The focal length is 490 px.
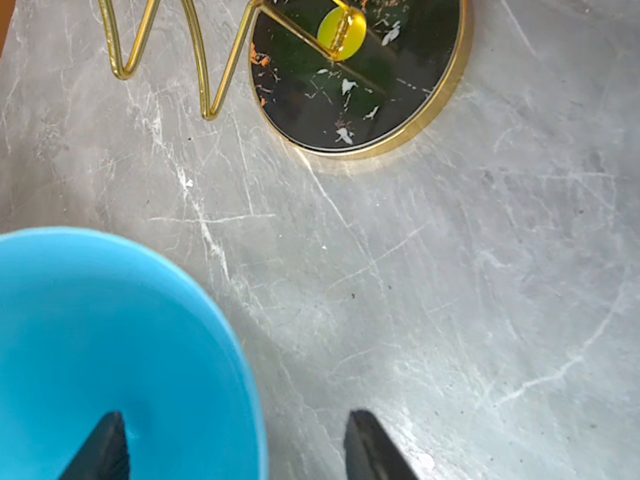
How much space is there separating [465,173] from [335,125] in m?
0.083

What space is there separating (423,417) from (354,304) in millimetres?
70

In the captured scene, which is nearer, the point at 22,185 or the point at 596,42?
the point at 596,42

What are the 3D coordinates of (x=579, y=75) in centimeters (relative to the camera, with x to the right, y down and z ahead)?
(13.7, -8.5, 28.2)

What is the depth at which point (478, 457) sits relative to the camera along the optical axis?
30.9 cm

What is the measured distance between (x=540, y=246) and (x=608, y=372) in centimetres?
6.1

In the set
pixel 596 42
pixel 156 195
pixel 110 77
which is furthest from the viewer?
pixel 110 77

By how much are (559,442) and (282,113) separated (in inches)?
9.19

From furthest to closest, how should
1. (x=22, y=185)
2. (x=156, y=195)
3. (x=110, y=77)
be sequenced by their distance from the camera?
1. (x=22, y=185)
2. (x=110, y=77)
3. (x=156, y=195)

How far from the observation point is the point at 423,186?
32.0 centimetres

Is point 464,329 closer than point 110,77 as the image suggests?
Yes

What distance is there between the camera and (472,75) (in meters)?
0.306

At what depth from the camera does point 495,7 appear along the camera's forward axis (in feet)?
0.981

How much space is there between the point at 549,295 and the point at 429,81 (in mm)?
125

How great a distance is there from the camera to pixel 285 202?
0.365 m

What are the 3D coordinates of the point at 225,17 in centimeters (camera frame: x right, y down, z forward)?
(-8.2, -18.0, 39.6)

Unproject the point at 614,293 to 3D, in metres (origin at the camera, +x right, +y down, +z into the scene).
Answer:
(0.141, 0.021, 0.278)

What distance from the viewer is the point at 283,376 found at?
366 millimetres

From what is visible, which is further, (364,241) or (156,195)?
(156,195)

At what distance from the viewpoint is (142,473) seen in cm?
13.5

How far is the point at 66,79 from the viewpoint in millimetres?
501

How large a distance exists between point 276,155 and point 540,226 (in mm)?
177

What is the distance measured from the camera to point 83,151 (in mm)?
482
